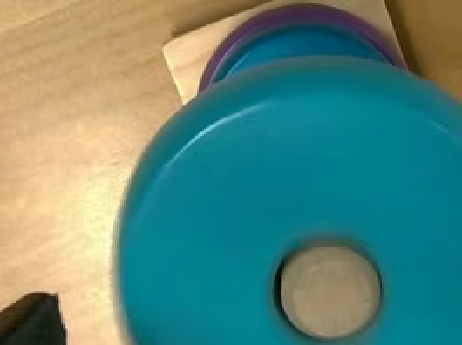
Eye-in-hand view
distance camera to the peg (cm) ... 10
